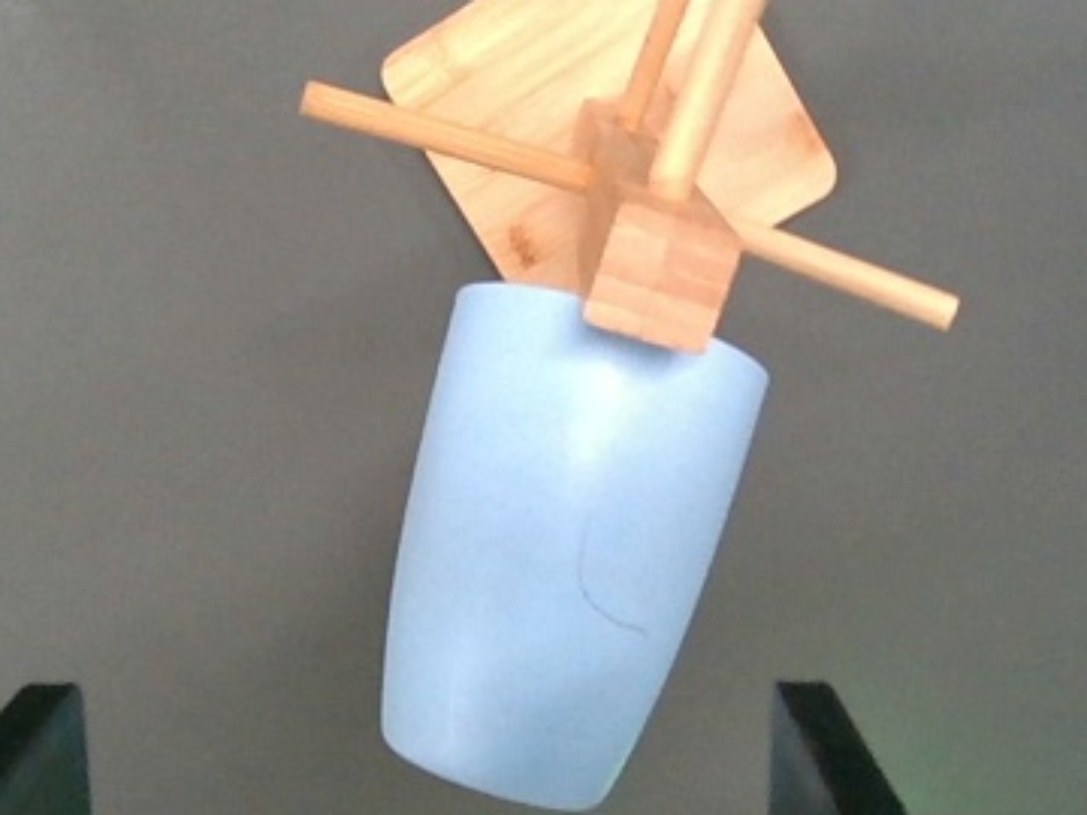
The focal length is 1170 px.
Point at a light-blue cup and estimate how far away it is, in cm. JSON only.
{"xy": [584, 451], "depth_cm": 23.9}
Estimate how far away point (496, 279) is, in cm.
57.6
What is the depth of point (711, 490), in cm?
25.0
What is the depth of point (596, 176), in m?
0.302
